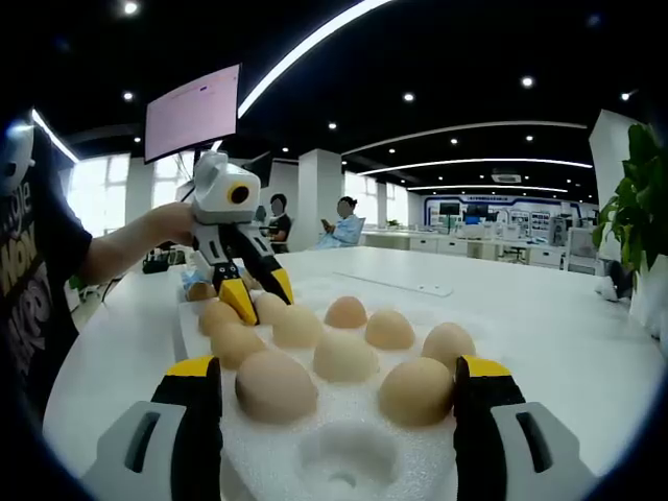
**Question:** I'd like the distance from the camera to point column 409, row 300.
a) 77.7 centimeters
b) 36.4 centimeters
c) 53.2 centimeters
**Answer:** b)

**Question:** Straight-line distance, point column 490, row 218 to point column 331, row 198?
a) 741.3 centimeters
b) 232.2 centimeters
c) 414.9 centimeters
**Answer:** c)

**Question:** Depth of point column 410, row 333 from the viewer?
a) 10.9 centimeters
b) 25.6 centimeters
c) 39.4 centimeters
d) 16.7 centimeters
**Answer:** d)

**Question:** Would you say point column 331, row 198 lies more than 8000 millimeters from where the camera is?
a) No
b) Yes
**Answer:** a)

